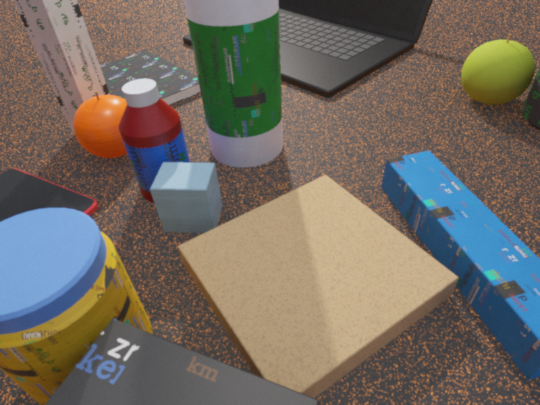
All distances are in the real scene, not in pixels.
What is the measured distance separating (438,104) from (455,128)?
6.2 centimetres

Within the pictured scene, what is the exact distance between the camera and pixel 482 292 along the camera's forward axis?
28.6 cm

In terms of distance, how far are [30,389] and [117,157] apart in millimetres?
298

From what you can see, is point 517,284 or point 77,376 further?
point 517,284

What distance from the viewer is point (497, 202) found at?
0.385m

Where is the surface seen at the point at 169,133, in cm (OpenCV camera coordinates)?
(-9.3, -6.4, 36.4)

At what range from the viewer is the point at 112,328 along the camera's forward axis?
219 millimetres

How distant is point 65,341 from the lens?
20.6 centimetres

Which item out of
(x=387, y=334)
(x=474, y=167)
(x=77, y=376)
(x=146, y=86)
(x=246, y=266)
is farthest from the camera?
(x=474, y=167)

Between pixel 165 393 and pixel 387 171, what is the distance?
287 millimetres

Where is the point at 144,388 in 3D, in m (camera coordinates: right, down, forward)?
(-0.062, 0.092, 0.194)

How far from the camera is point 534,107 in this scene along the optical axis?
46.6 centimetres

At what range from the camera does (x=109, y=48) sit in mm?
746

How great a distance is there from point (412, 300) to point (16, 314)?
0.794 feet

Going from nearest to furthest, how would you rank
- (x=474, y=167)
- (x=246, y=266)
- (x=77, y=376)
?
(x=77, y=376) < (x=246, y=266) < (x=474, y=167)

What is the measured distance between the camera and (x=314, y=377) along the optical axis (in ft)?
0.800

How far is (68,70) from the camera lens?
1.470 ft

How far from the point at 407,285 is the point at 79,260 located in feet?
0.724

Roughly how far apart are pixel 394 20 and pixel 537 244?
49.0 centimetres

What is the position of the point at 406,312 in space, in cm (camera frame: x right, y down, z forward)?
(9.5, 7.7, 27.4)

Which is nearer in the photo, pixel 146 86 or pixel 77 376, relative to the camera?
pixel 77 376

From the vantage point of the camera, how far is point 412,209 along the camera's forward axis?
1.170 feet

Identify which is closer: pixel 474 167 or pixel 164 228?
pixel 164 228
